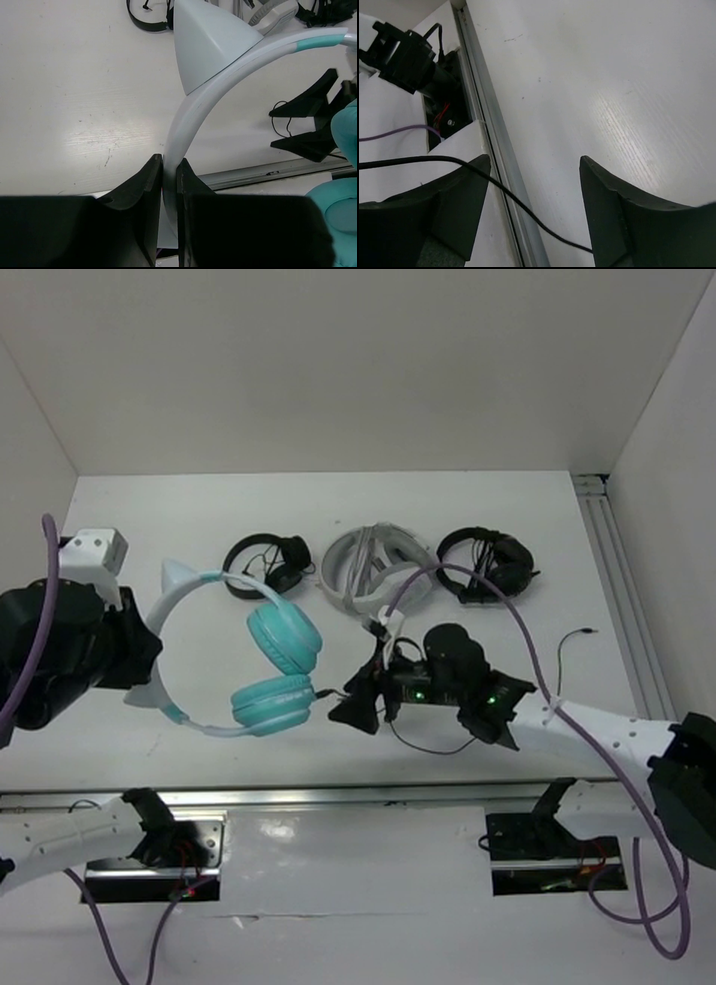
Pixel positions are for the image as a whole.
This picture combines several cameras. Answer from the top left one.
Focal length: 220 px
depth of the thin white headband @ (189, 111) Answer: 11.7 centimetres
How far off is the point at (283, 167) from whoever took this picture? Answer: 54.4 centimetres
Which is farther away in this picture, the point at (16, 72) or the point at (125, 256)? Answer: the point at (16, 72)
